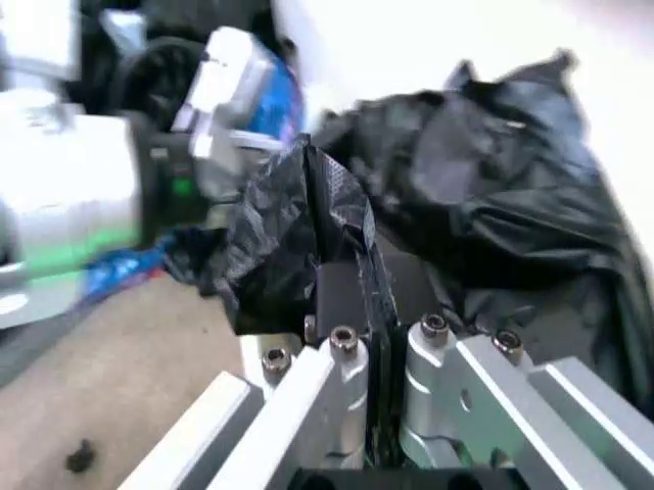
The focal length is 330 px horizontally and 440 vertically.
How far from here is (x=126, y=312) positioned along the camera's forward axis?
2.208ft

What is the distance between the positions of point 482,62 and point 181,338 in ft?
2.01

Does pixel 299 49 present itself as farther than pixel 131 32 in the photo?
Yes

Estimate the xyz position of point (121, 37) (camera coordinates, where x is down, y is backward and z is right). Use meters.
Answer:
(-0.264, -0.547, -0.339)

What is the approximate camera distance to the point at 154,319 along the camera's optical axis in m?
0.65

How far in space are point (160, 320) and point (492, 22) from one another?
0.67 m

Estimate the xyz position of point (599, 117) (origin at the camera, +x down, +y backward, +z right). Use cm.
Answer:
(-11.7, -39.3, 33.2)

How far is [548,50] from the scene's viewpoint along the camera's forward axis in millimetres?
401

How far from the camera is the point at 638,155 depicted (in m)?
0.38

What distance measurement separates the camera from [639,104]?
0.36 meters

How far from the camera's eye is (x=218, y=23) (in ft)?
2.01

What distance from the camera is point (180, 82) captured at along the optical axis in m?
0.58

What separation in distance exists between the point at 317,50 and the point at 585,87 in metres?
0.49

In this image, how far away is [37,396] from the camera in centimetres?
60.5

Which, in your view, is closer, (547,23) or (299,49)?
(547,23)

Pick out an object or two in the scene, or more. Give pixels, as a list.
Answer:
- garbage bag [307, 218]

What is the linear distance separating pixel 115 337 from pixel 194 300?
6.31 inches

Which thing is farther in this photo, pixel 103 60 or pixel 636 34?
pixel 103 60
